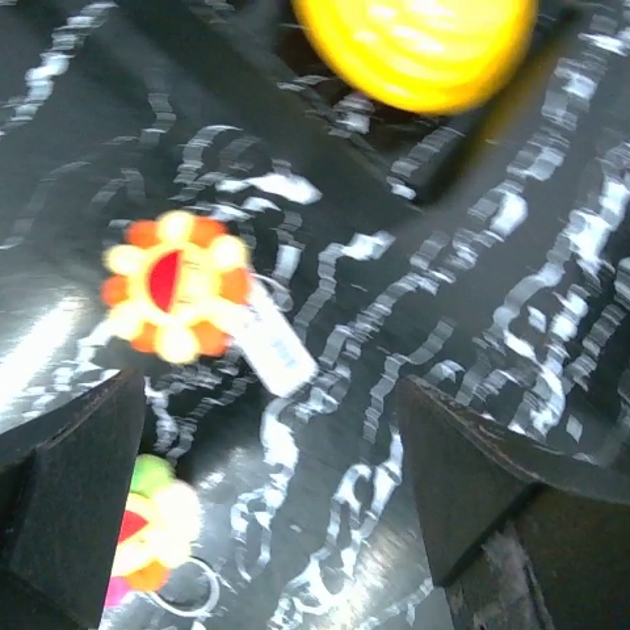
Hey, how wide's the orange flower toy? Looks like 0.063 meters.
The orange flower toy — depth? The camera is 0.229 meters from the orange flower toy.
